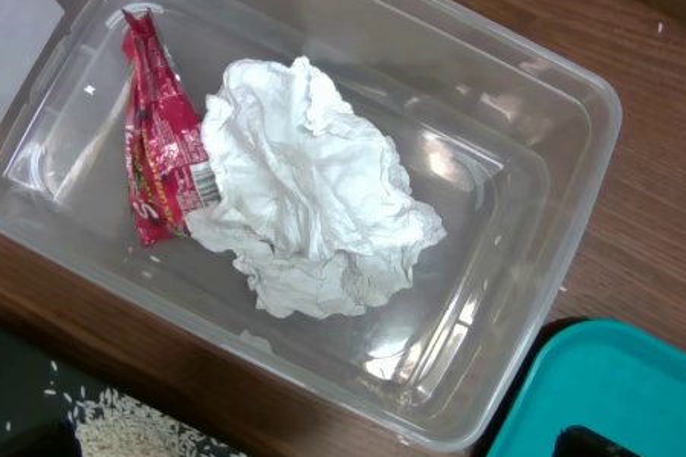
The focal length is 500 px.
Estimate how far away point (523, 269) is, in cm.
30.7
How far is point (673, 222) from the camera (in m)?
0.331
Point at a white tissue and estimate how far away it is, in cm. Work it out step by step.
Position in the image: (318, 217)
Edge pixels: (208, 96), (390, 296)
Size in the image = sqrt((390 - 208)^2 + (296 - 96)^2) = 270 px
Actual size: about 16.4 cm
Depth = focal length * actual size / size in the image = 500 * 16.4 / 270 = 30.4 cm
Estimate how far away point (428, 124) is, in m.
0.329
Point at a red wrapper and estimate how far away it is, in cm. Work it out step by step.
Position in the image: (168, 168)
Edge pixels: (127, 130), (196, 113)
Size in the image = sqrt((196 - 127)^2 + (130 - 113)^2) = 71 px
Actual size: about 4.3 cm
Depth = focal length * actual size / size in the image = 500 * 4.3 / 71 = 30.3 cm
